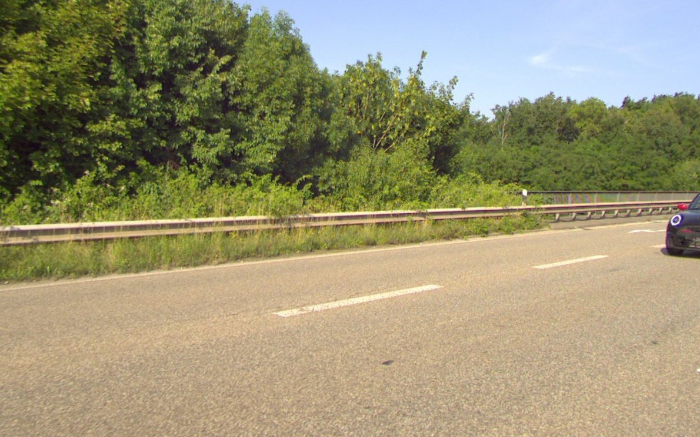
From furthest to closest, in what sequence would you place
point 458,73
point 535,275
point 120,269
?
1. point 458,73
2. point 535,275
3. point 120,269

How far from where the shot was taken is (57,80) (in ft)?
36.2

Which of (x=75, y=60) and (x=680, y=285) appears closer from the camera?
(x=680, y=285)

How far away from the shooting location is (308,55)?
52.9 ft

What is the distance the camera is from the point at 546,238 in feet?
52.8

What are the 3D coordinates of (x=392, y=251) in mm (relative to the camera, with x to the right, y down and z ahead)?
(855, 641, 12484)

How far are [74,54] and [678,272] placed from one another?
11525 mm

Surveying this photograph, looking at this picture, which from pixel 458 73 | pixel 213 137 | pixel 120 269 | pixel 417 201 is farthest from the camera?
pixel 458 73

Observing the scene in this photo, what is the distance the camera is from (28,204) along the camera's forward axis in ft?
33.1

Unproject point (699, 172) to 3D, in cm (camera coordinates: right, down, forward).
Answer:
(3852, -514, 6976)

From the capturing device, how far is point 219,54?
1529 cm

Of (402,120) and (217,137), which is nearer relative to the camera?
(217,137)

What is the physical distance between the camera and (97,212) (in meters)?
9.95

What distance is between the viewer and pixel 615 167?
79.3 metres

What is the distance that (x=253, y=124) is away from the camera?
14285mm

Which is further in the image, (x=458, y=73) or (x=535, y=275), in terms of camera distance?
(x=458, y=73)

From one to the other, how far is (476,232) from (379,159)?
10.7 feet

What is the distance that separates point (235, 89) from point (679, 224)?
11.1 meters

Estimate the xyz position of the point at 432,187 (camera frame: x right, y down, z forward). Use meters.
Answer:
(2.57, -0.98, 18.96)

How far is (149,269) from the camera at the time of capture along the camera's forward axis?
9.18 meters

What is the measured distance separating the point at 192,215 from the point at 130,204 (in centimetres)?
157

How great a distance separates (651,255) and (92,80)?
12.7m

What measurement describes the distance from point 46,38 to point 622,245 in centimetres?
1364
